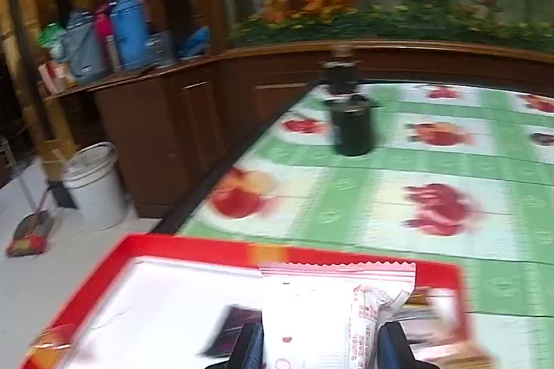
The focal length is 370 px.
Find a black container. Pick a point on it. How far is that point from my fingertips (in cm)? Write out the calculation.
Where the fingertips would meet: pixel (319, 333), depth ≈ 13.1 cm
Black container: pixel (350, 116), depth ≈ 41.6 cm
Forward = object depth - fingertip depth = 41.6 - 13.1 = 28.5 cm
Right of the fingertips ≈ 3.5 cm
Down from the fingertips ≈ -17.3 cm
Straight-line distance = √(forward² + right² + down²) = √(28.5² + 3.5² + (-17.3)²) = 33.5 cm
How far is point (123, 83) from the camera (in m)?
1.318
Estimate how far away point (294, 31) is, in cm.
127.1
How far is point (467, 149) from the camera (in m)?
0.439
